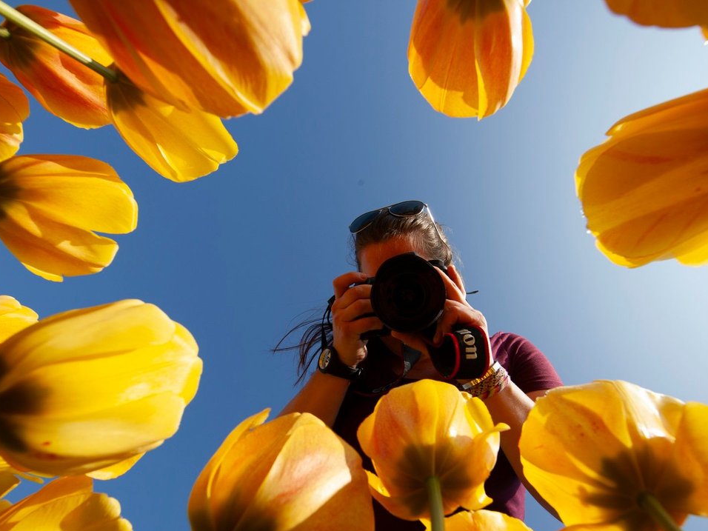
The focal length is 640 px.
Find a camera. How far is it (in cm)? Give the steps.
Position in the image: (422, 313)
Edges: (381, 266), (480, 375)
Apparent span = sqrt((480 - 381)^2 + (375 - 266)^2) = 147 px
True span ≈ 18.2 cm
Distance from the camera = focal length * true span / apparent span = 640 * 18.2 / 147 = 79.2 cm
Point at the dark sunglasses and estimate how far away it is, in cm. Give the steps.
Position in the image: (390, 209)
Edges: (348, 225), (427, 205)
Apparent span = sqrt((427 - 348)^2 + (225 - 205)^2) = 81 px
True span ≈ 16.1 cm
Distance from the camera = focal length * true span / apparent span = 640 * 16.1 / 81 = 127.2 cm
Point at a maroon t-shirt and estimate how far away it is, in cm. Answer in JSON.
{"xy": [495, 486], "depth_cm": 85.8}
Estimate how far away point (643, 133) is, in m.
0.319
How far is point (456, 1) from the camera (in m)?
0.404
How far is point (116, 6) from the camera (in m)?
0.282
